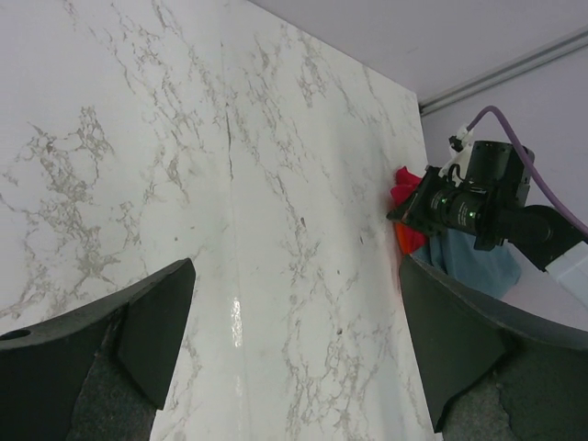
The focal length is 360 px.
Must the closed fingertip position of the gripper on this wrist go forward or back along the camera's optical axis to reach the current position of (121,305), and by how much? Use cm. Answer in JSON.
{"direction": "back", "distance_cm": 5.6}

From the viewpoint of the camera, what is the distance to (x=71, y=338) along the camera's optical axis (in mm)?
72

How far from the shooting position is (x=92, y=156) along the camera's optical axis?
1.079ft

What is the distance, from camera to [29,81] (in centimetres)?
30.6

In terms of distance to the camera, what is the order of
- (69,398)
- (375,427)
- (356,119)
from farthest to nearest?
(356,119), (375,427), (69,398)

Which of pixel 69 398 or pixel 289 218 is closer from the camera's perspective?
pixel 69 398

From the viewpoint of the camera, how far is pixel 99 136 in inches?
13.25

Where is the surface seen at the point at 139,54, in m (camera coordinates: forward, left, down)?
(0.379, 0.170, -0.178)

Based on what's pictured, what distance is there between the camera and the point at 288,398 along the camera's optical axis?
0.426 metres

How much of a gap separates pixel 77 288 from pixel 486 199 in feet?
1.465

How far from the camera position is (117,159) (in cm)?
34.4

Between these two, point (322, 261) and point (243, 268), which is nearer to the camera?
point (243, 268)

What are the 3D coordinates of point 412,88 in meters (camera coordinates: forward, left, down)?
(0.800, -0.254, -0.298)

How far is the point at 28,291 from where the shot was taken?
27.9cm

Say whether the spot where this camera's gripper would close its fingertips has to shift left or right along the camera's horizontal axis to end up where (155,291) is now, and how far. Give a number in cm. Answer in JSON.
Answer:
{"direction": "left", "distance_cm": 4.2}

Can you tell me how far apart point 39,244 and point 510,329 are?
0.333m

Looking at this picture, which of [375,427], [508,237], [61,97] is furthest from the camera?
[375,427]

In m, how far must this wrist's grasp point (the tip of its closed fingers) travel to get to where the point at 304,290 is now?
0.334

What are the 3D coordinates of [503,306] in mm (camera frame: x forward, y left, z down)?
(92, -53, 22)

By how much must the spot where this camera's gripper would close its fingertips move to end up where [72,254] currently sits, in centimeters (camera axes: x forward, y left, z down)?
(15.4, 19.2, 0.9)

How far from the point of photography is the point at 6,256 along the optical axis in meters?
0.274

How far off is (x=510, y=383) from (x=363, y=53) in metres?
0.685

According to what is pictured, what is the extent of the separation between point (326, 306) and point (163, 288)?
40.2 centimetres

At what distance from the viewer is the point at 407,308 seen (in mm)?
140

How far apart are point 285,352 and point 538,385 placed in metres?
0.398

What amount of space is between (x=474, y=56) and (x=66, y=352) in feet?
2.706
